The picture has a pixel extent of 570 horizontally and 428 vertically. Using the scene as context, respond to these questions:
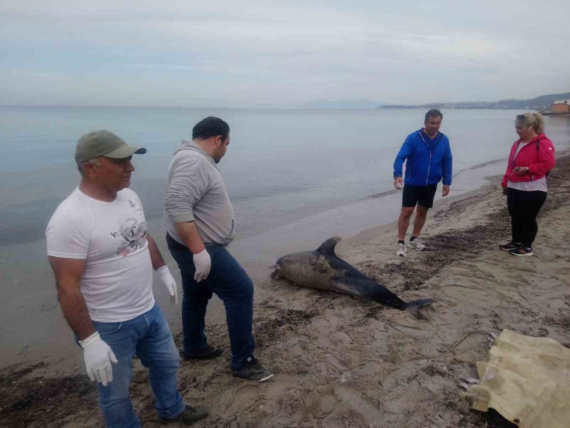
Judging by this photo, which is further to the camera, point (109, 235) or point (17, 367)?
point (17, 367)

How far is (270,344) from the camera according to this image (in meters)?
4.03

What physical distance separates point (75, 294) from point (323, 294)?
381 cm

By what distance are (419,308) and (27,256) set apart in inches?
289

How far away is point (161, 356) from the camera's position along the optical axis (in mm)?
2664

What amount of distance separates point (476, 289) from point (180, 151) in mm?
4155

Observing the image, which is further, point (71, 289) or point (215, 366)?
point (215, 366)

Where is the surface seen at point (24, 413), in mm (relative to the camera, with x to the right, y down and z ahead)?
(-2290, 1747, 3316)

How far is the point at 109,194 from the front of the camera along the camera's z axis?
232 centimetres

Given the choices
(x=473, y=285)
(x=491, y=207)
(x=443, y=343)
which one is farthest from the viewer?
(x=491, y=207)

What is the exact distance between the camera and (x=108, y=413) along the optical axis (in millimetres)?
2367

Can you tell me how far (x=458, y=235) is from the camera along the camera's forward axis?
752 cm

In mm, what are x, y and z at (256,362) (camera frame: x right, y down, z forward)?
(-260, 1364, 3477)

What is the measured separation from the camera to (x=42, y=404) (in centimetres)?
343

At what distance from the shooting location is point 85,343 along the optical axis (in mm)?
2145

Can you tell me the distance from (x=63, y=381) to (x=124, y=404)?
1.85 meters

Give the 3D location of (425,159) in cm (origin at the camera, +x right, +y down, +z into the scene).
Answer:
(219, -85, 591)

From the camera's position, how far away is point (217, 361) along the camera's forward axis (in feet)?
12.4

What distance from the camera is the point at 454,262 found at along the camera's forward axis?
5.96 metres

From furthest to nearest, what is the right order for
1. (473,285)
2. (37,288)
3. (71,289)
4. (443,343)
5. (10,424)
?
(37,288) → (473,285) → (443,343) → (10,424) → (71,289)

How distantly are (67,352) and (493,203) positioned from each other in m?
10.5

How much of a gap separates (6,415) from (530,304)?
18.2ft

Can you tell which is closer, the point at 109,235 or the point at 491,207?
the point at 109,235
